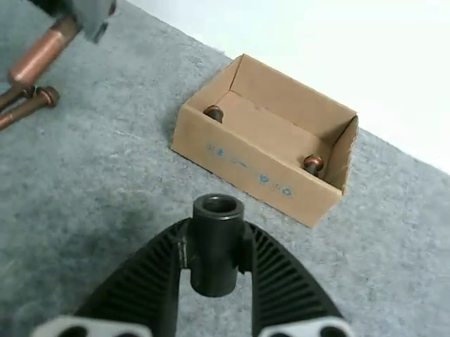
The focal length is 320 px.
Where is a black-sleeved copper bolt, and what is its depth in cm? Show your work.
Position in the image: (313, 163)
Edges: (304, 159), (321, 168)
Apparent size = sqrt((321 - 304)^2 + (168 - 159)^2) = 19 px
True size: about 2.0 cm
Distance from the camera = focal length * true size / apparent size = 320 * 2.0 / 19 = 33.7 cm
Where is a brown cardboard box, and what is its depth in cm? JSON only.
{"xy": [278, 122], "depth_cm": 39.2}
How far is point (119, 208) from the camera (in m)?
0.235
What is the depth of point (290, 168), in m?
0.256
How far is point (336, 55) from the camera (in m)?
0.420
